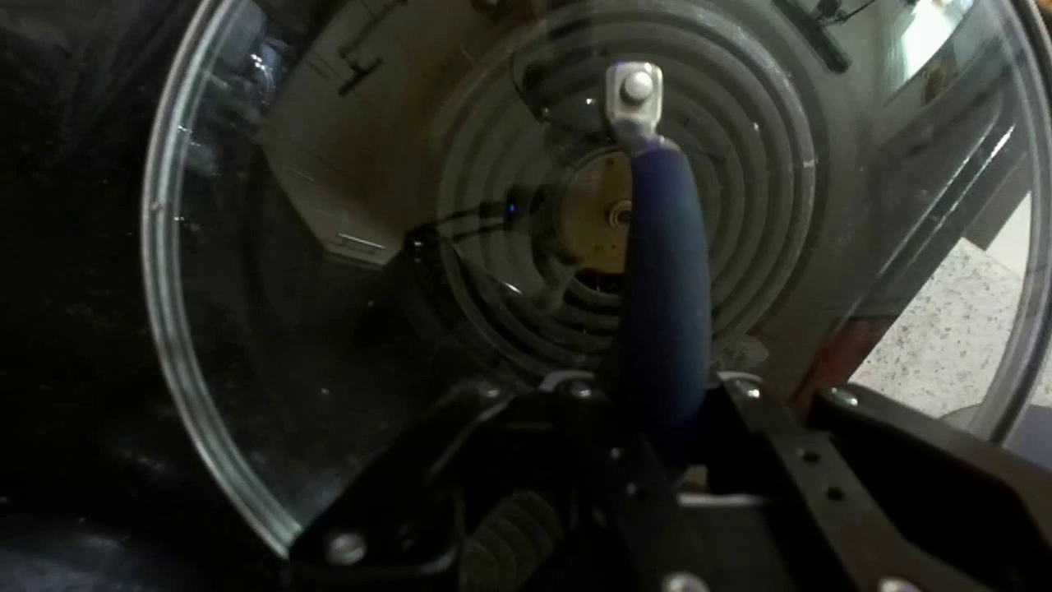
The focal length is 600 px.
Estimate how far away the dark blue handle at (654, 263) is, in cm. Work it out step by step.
Physical size: about 1.6 cm
Opposite edges: (624, 265), (707, 261)
Apparent size = sqrt((707 - 624)^2 + (265 - 261)^2) = 83 px
Depth = focal length * physical size / apparent size = 600 * 1.6 / 83 = 11.6 cm
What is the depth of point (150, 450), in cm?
32.2
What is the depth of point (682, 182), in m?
0.119
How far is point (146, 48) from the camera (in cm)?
25.0
